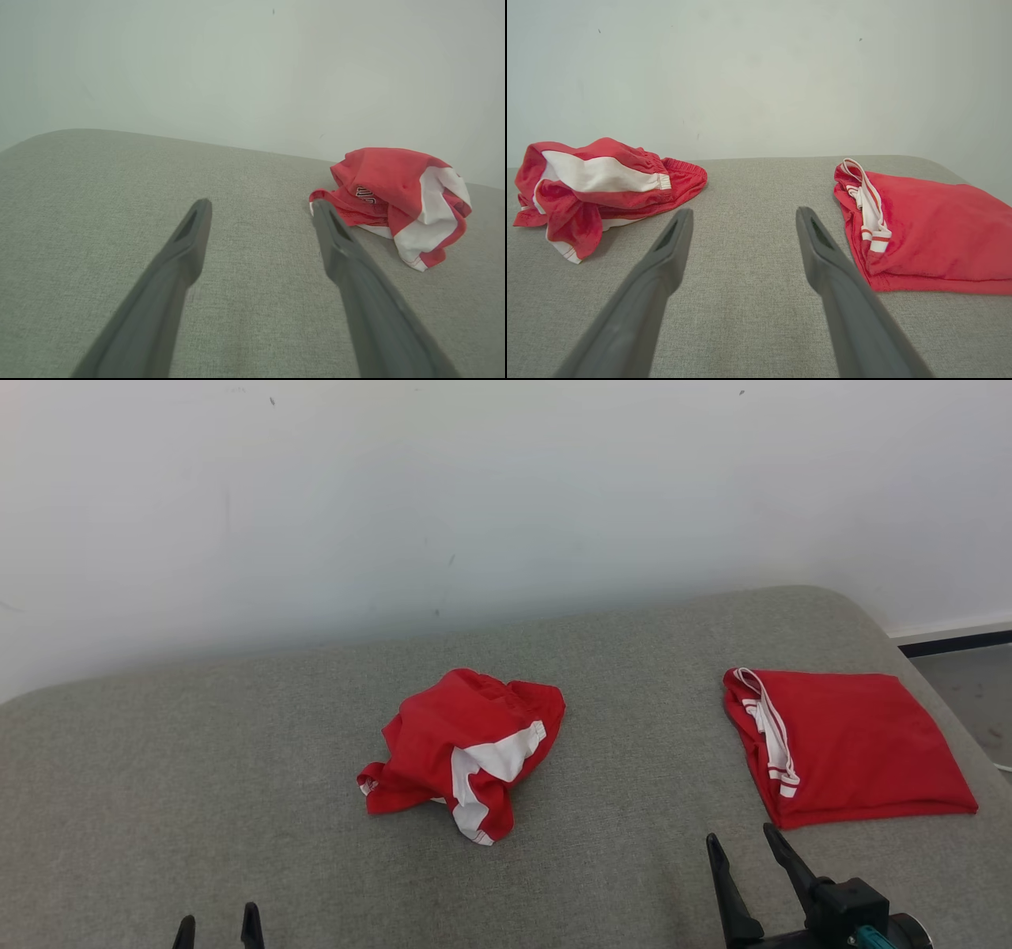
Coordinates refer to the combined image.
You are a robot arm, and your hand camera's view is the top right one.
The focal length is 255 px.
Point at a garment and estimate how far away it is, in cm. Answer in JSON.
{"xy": [595, 195], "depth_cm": 23.8}
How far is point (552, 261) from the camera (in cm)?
25.8
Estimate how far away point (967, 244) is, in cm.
23.2
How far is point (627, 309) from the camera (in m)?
0.064
